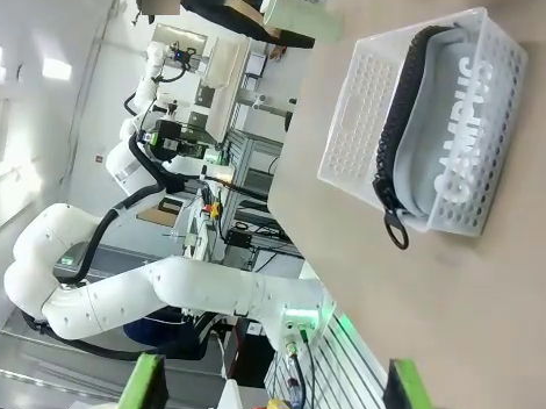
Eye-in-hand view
Is it the case that the grey pouch at (424,105) lies farther from the camera than the basket at (354,122)? Answer yes or no.

No

Check if the spot at (14,374) is closer to camera than the spot at (418,80). Answer yes or no.

No

Quick one: depth of the spot at (18,114) (mm)? Number only.

2997

Q: distance between the basket at (354,122) and the spot at (379,272) (mm)? Number only.

221

Estimate the true distance between the grey pouch at (424,105) and the spot at (100,45). (Unit: mm) Number only.

5090

In this picture, how far from the camera is the spot at (236,165) (mm)? Number only.

2272

In three-dimensional space, how far apart are the spot at (418,80) and the spot at (236,165) (mm)? Number only.

1928

